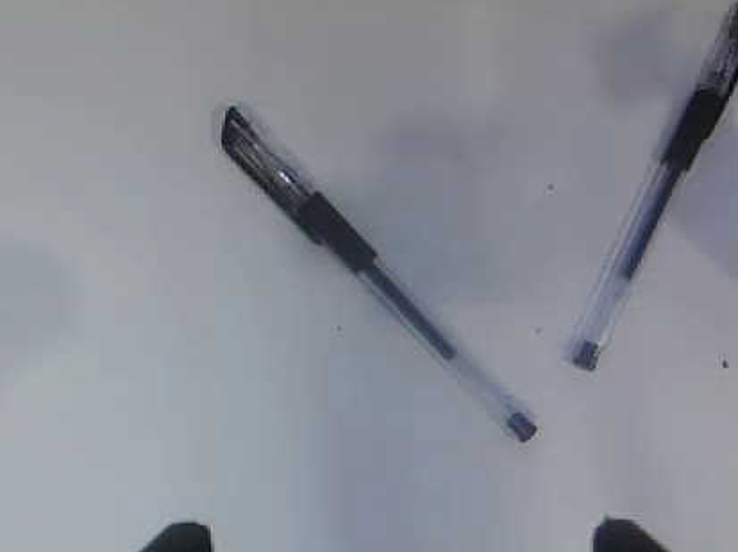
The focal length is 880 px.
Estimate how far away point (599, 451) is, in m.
0.319
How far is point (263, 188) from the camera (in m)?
0.298
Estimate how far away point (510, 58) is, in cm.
31.8
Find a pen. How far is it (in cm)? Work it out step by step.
Position in the image: (256, 150)
Opposite edges: (225, 119), (533, 435)
Size in pixels = √((533 - 225)² + (435 - 119)²) = 441 px
Physical size ≈ 15.1 cm
Distance from the camera = focal length · physical size / size in pixels = 880 · 15.1 / 441 = 30.1 cm
